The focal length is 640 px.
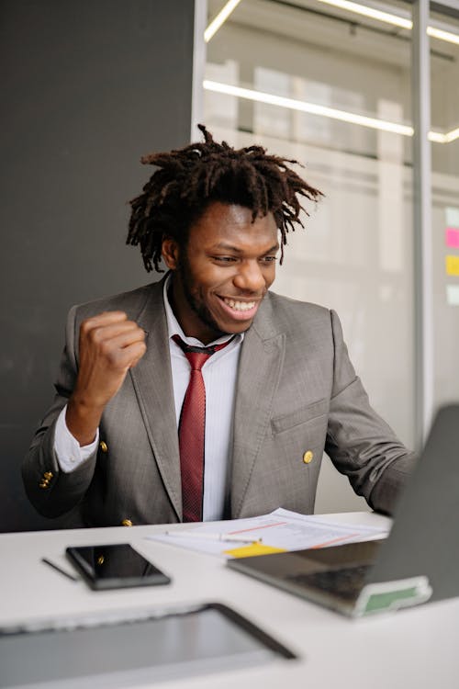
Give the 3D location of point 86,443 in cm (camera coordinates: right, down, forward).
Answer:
(-29, 20, 129)

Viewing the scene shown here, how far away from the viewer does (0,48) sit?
94.0 inches

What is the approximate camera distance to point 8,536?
1000 millimetres

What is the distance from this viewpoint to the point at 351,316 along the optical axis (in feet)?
10.0

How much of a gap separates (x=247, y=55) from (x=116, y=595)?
9.12ft

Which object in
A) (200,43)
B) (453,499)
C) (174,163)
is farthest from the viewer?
(200,43)

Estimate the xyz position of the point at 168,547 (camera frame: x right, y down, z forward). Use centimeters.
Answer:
(-9, 30, 94)

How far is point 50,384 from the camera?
236cm

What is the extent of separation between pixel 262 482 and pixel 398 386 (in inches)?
70.2

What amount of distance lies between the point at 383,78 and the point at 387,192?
0.59m

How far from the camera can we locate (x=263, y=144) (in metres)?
2.94

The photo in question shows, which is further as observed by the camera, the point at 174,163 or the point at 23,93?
the point at 23,93

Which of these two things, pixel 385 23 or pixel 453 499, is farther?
pixel 385 23

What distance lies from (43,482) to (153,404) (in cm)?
32

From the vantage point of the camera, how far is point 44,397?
234 cm

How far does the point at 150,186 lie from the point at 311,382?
714mm

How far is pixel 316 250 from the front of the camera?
2988mm

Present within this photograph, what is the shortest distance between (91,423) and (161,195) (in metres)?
0.72

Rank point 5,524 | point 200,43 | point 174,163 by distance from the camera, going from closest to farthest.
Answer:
point 174,163 < point 5,524 < point 200,43

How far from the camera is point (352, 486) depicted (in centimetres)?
148

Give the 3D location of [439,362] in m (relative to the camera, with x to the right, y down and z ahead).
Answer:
(1.05, 0.09, 3.17)

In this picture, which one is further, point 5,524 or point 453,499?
point 5,524

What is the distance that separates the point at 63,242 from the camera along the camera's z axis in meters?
2.42
